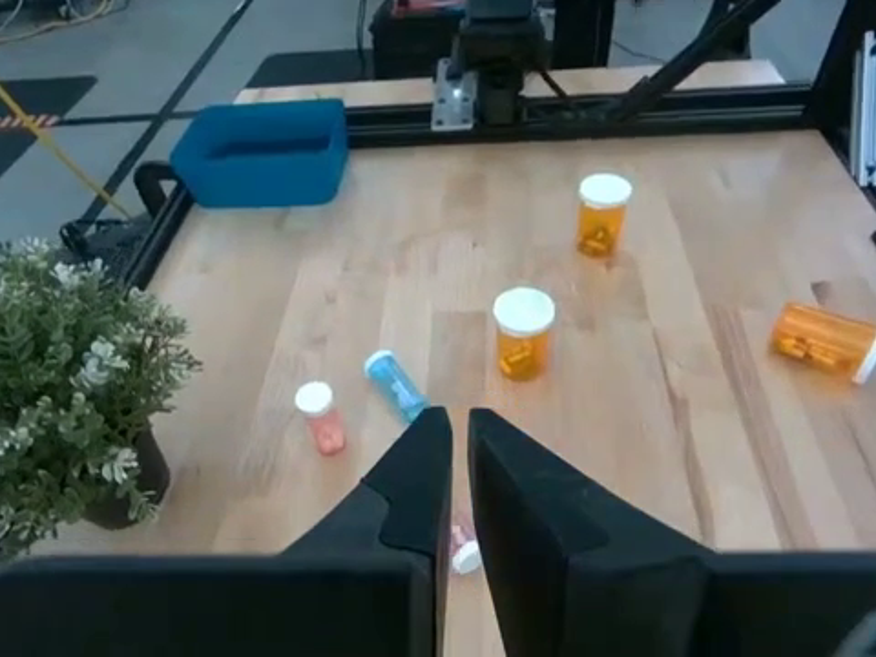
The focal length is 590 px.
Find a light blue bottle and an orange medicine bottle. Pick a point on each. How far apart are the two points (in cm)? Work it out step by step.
Light blue bottle: pixel (404, 393), depth ≈ 46.0 cm
Orange medicine bottle: pixel (825, 338), depth ≈ 43.8 cm
Offset across the image ≈ 31.9 cm
Depth offset = 46.0 − 43.8 = 2.2 cm
Distance = √(offset across the image² + depth offset²) = √(31.9² + 2.2²) = 32.0 cm
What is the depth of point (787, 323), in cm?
45.2
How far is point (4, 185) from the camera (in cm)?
238.5
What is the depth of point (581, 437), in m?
0.438
